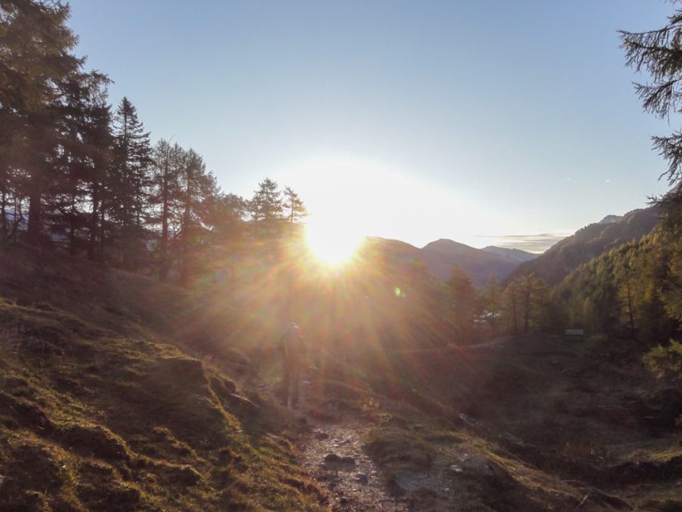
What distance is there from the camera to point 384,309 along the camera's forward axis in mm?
52410

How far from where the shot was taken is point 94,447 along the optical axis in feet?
22.5

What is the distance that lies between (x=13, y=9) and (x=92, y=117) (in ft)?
32.8

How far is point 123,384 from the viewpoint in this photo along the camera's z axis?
962 centimetres

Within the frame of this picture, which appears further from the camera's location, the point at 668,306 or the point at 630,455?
the point at 630,455

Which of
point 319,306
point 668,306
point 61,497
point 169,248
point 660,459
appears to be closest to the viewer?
point 61,497

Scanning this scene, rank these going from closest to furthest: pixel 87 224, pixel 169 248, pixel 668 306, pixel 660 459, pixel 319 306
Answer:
pixel 668 306 → pixel 660 459 → pixel 87 224 → pixel 169 248 → pixel 319 306

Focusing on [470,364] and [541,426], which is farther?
[470,364]

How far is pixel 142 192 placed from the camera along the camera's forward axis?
30.9m

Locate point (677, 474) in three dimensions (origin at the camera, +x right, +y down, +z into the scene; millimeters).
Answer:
(11401, 7418, 15199)

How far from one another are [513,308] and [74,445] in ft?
187

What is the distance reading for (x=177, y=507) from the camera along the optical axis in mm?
6332

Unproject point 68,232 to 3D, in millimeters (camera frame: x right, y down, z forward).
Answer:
(-14478, -1173, 25594)

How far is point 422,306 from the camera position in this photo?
195 ft

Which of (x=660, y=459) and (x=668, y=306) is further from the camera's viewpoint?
(x=660, y=459)

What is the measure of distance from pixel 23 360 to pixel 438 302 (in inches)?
2192

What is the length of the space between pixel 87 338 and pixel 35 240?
47.9 feet

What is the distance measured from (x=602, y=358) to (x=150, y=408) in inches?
1590

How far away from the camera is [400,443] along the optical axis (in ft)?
37.5

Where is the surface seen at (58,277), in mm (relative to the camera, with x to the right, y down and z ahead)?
(-10678, 851, 18165)

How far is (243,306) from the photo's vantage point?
32486 mm

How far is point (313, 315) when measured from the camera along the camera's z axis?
4142 centimetres

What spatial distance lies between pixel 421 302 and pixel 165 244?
36.2 meters
